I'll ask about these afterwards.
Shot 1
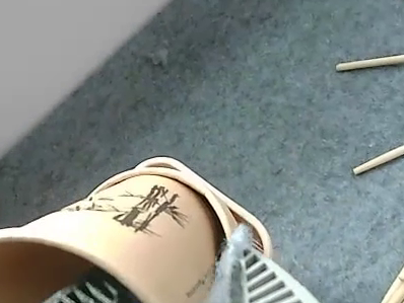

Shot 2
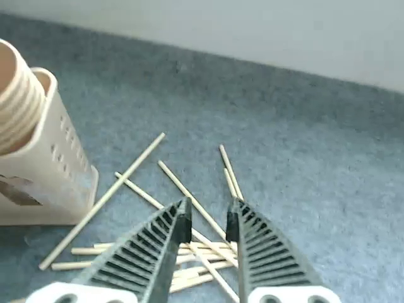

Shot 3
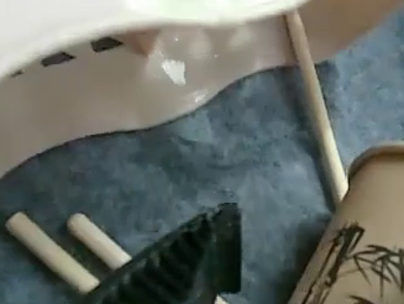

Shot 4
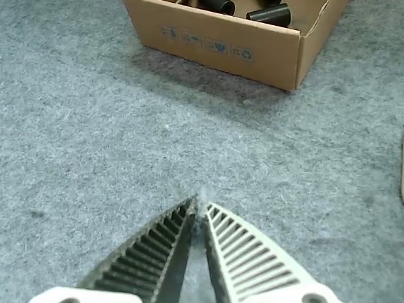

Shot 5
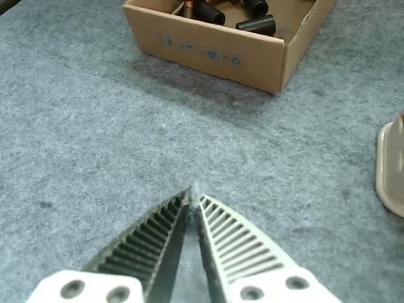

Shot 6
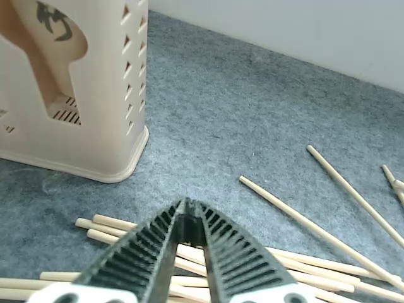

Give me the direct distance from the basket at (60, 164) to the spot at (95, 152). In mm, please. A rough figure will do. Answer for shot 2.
About 129 millimetres.
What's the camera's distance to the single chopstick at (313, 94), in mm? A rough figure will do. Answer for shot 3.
About 200 millimetres.
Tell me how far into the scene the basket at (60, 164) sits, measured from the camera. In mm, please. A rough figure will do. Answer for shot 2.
The depth is 220 millimetres.
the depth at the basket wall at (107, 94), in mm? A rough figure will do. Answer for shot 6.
The depth is 164 millimetres.
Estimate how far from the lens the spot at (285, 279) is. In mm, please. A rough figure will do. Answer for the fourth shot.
The depth is 86 millimetres.
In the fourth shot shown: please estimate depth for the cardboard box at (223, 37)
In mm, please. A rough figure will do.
Its depth is about 227 millimetres.
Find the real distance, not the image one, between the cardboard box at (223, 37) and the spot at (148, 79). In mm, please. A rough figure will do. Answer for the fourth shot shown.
I get 78 millimetres.
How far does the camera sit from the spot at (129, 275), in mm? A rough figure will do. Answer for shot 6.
79 millimetres or so.
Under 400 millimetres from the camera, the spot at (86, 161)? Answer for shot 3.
Yep.
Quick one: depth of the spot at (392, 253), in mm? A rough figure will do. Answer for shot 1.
It's 306 millimetres away.
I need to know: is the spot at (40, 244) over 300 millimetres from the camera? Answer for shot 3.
Nope.
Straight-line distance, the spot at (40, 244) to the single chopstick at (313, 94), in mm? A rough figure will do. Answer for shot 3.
About 103 millimetres, straight-line.
